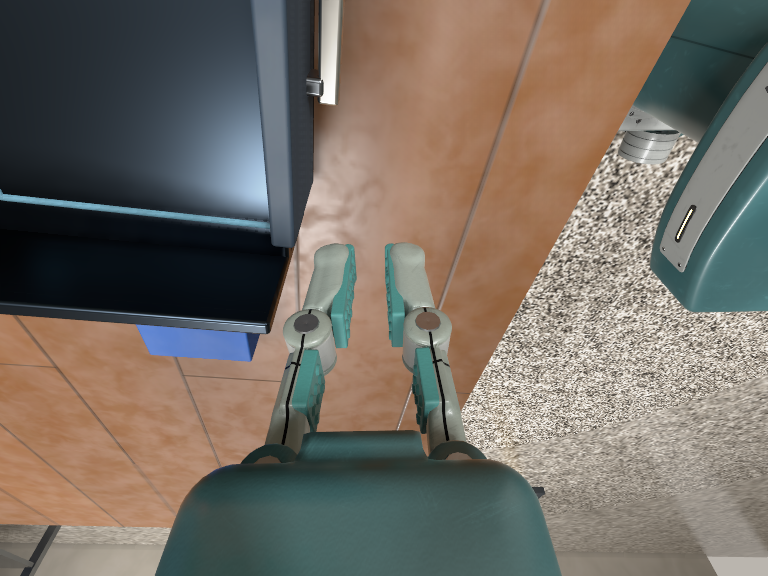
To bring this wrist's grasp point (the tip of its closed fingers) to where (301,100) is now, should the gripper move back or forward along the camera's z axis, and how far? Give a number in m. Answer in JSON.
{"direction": "forward", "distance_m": 0.032}

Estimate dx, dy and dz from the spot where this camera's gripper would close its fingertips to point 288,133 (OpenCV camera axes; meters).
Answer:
(-0.031, -0.056, 0.015)

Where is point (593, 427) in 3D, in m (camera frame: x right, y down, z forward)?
(1.367, 0.910, 2.344)

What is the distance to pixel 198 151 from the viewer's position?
14.7 centimetres

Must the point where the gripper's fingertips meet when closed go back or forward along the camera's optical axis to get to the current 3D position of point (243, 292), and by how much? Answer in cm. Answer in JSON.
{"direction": "forward", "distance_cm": 4.2}

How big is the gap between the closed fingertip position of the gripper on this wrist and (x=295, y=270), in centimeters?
21.9

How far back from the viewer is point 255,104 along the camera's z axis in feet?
0.445

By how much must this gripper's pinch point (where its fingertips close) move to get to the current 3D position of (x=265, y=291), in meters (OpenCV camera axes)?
(-0.050, 0.004, 0.045)

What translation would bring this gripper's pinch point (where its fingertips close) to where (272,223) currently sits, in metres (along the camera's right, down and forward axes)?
(-0.045, -0.027, 0.041)

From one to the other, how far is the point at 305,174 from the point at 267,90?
6.0cm

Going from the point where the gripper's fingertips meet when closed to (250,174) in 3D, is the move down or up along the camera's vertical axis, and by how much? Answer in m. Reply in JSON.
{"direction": "up", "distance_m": 0.047}

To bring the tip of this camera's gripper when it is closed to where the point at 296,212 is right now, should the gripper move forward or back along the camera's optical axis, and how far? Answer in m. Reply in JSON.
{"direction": "forward", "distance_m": 0.046}

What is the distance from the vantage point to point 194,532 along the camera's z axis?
50mm

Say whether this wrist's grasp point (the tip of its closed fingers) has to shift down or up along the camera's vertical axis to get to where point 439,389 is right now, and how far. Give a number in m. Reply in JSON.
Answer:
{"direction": "down", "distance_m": 0.025}

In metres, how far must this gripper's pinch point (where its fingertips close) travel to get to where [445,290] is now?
0.234

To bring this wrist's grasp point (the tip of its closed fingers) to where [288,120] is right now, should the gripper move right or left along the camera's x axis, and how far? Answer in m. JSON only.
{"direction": "left", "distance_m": 0.030}

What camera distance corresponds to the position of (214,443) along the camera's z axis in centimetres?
55.7

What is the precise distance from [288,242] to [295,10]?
8.7cm

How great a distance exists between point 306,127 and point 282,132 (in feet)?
0.142

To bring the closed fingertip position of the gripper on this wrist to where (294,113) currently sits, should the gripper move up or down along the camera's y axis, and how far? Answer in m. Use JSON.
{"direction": "up", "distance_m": 0.065}
